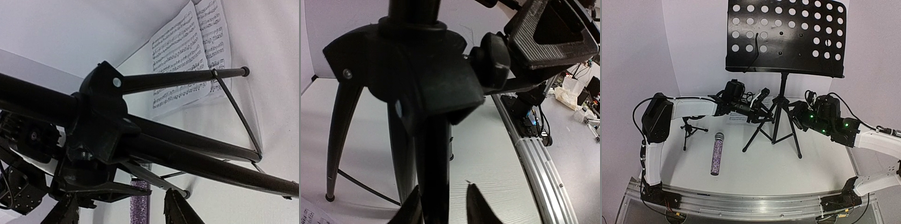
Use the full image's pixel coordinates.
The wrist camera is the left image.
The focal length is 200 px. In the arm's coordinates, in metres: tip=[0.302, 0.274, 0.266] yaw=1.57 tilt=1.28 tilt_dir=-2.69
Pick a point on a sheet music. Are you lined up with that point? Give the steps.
Sheet music: pixel (186, 57)
Going straight down, the gripper lands at: (271, 187)
Error right in the picture ≈ -0.098 m
Error up in the picture ≈ 0.341 m
Picture right, in the arm's axes = (cos(yaw), sin(yaw)) = (cos(1.57), sin(1.57)) = (0.001, 1.000)
Picture up, in the arm's axes = (-sin(yaw), cos(yaw)) = (-1.000, 0.001)
Move = error right · picture right + error up · picture up = -0.098 · (0.001, 1.000) + 0.341 · (-1.000, 0.001) = (-0.341, -0.098) m
Target = tip + move = (0.302, 0.274) + (-0.341, -0.098) = (-0.039, 0.176) m
Length of the move = √((-0.341)² + (-0.098)²) = 0.355 m
Lined up (within 0.02 m)? 0.355 ≥ 0.02, so no
